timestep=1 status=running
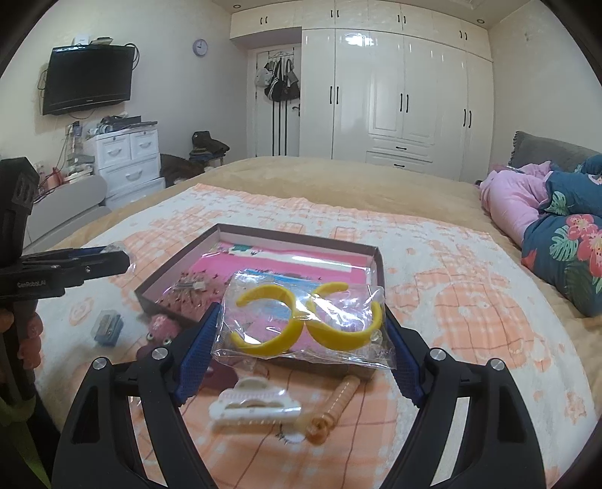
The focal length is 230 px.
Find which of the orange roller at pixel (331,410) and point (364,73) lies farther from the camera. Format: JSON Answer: {"estimate": "point (364,73)"}
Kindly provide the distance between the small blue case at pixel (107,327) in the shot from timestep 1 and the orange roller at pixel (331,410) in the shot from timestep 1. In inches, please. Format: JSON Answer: {"estimate_in": 10.5}
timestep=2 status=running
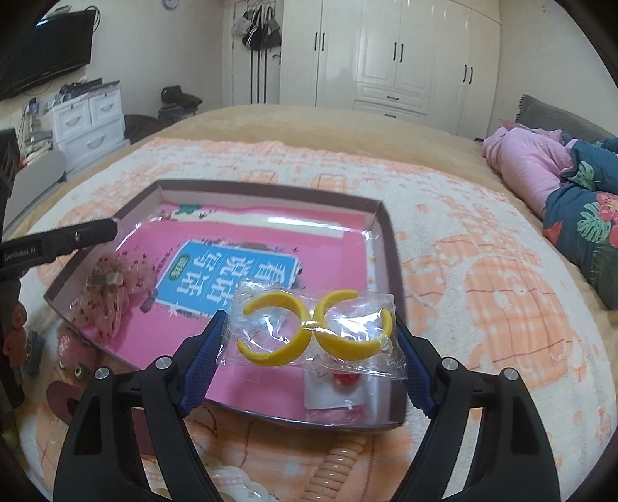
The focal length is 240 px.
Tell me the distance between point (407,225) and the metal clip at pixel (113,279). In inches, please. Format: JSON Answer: {"estimate_in": 12.5}
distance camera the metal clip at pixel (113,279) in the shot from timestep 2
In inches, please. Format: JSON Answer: {"estimate_in": 5.8}
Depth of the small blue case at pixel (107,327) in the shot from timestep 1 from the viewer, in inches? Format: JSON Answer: {"estimate_in": 7.7}
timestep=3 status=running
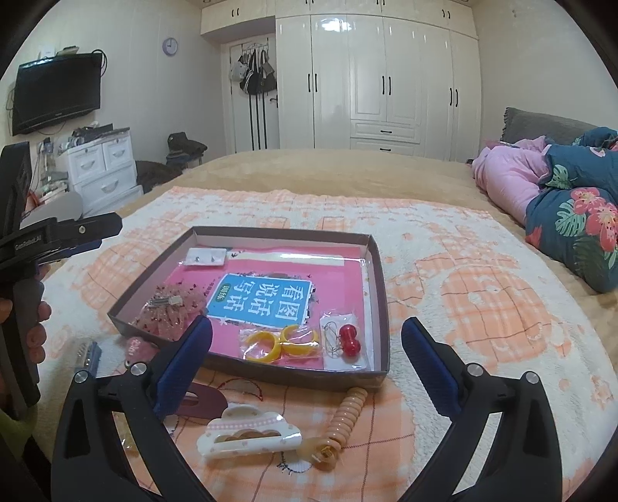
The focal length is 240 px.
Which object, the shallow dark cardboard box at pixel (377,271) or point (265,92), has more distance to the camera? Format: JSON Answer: {"estimate": "point (265,92)"}
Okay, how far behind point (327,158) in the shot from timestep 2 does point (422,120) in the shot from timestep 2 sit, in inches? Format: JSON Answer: {"estimate_in": 62.2}
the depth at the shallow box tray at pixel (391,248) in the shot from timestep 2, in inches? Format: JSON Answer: {"estimate_in": 7.8}
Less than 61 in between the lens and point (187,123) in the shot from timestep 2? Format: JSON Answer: {"estimate": true}
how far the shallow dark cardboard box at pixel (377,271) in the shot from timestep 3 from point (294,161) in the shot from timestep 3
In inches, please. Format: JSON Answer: {"estimate_in": 38.1}
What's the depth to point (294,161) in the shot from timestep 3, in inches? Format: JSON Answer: {"estimate_in": 43.6}
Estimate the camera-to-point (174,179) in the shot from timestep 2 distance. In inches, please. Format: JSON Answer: {"estimate_in": 10.8}
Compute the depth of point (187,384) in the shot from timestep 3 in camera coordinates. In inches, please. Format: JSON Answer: {"estimate_in": 2.9}
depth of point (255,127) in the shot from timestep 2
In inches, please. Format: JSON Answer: {"estimate_in": 27.2}
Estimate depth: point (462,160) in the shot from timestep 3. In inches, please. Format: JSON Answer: {"estimate_in": 85.9}
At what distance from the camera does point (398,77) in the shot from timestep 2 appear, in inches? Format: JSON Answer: {"estimate_in": 70.3}
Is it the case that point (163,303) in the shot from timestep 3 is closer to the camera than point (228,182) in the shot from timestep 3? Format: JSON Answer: {"estimate": true}
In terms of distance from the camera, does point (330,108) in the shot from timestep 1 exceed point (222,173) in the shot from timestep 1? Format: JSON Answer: {"estimate": true}
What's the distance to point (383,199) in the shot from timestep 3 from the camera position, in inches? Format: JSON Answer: {"estimate_in": 23.1}
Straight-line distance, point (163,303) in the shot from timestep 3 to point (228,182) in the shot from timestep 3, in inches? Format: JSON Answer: {"estimate_in": 24.8}
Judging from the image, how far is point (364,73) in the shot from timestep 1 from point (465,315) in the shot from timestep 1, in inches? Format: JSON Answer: {"estimate_in": 106.6}
